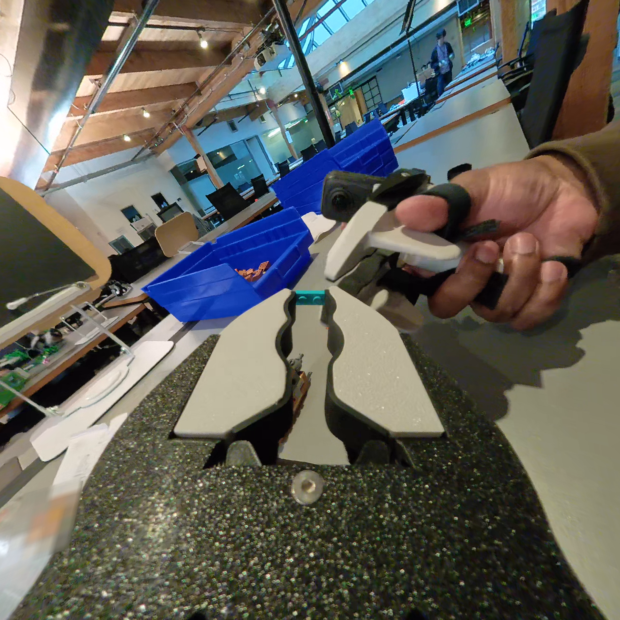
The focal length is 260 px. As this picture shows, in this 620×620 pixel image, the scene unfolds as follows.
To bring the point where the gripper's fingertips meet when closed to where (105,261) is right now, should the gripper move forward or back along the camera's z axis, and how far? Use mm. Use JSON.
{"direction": "forward", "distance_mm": 365}

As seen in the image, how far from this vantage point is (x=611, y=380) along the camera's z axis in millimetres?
151

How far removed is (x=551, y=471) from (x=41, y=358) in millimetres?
2199

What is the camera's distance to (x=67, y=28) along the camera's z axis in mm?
2293

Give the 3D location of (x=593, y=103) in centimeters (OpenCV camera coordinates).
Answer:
(116.5, -84.8, 107.0)

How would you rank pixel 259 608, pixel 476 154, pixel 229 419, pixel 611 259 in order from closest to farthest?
pixel 259 608 → pixel 229 419 → pixel 611 259 → pixel 476 154

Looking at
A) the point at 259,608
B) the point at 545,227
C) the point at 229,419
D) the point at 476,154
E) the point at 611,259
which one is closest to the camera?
the point at 259,608

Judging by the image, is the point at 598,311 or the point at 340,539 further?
the point at 598,311

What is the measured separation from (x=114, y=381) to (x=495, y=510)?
1.808 feet

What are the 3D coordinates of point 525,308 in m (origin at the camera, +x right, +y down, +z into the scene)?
(0.137, -0.001, 0.166)

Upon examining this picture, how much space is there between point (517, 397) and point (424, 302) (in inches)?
4.90

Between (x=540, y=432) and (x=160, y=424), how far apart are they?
0.623 feet

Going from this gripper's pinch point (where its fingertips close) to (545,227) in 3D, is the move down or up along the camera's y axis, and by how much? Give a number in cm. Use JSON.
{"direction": "up", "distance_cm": 4.3}

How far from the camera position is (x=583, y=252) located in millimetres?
173

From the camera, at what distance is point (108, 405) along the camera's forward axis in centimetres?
39.8

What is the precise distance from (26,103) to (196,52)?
3098 mm

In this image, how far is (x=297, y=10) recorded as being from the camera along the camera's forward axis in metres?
4.516

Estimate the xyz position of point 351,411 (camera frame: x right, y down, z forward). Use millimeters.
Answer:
(11, 27, 68)

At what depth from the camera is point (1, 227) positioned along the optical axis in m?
0.423

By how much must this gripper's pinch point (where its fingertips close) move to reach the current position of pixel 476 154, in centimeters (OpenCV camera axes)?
(51.7, -47.0, 66.0)

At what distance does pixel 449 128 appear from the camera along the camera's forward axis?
136.6 cm

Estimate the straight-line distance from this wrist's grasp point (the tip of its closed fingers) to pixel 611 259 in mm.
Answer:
263

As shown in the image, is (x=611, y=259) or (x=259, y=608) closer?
(x=259, y=608)

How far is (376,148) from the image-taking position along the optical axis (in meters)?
0.650

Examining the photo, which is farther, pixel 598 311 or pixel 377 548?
pixel 598 311

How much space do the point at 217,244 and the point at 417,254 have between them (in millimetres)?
607

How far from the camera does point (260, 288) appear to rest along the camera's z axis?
396 millimetres
